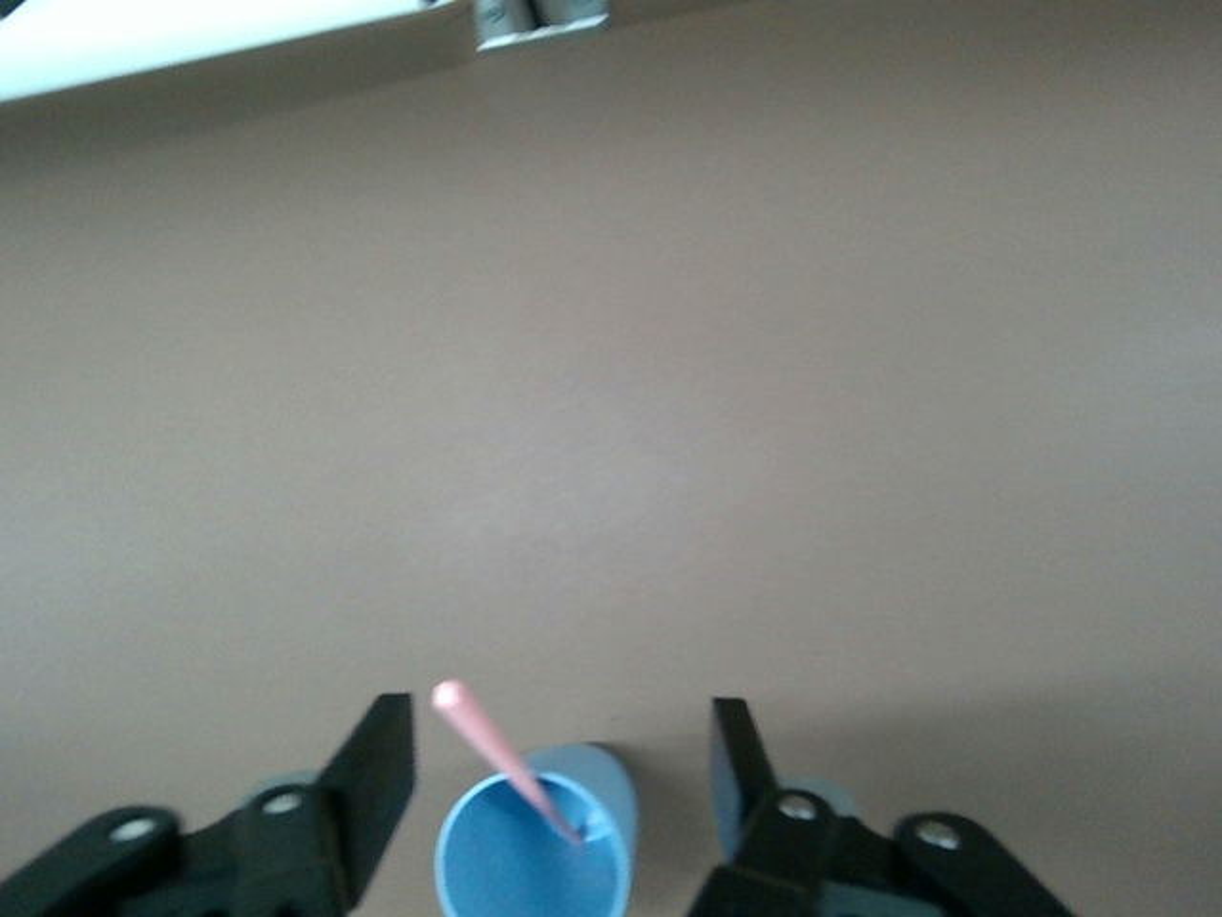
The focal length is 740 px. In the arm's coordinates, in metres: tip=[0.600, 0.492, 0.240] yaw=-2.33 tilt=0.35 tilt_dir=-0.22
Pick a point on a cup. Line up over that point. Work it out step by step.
Cup: pixel (537, 881)
Going straight down, the gripper lands at: (674, 650)
Offset right in the picture ≈ -0.058 m
Offset up in the picture ≈ -0.098 m
Picture right, in the arm's axes = (cos(yaw), sin(yaw)) = (cos(-2.33), sin(-2.33)) = (-0.688, -0.725)
Picture up, in the arm's axes = (-sin(yaw), cos(yaw)) = (0.725, -0.688)
Move = offset right × picture right + offset up × picture up = -0.058 × (-0.688, -0.725) + (-0.098) × (0.725, -0.688) = (-0.031, 0.109) m
New position = tip + move = (0.600, 0.492) + (-0.031, 0.109) = (0.569, 0.601) m
Length of the move = √((-0.031)² + 0.109²) = 0.113 m
Lined up before the move (within 0.02 m)? 0.113 ≥ 0.02, so no
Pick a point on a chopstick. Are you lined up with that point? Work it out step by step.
Chopstick: pixel (501, 755)
Going straight down, the gripper lands at: (674, 650)
Offset right in the picture ≈ -0.038 m
Offset up in the picture ≈ -0.020 m
Picture right, in the arm's axes = (cos(yaw), sin(yaw)) = (cos(-2.33), sin(-2.33)) = (-0.688, -0.725)
Picture up, in the arm's axes = (-sin(yaw), cos(yaw)) = (0.725, -0.688)
Move = offset right × picture right + offset up × picture up = -0.038 × (-0.688, -0.725) + (-0.020) × (0.725, -0.688) = (0.012, 0.041) m
New position = tip + move = (0.600, 0.492) + (0.012, 0.041) = (0.612, 0.533) m
Length of the move = √(0.012² + 0.041²) = 0.043 m
Lined up (within 0.02 m)? 0.043 ≥ 0.02, so no
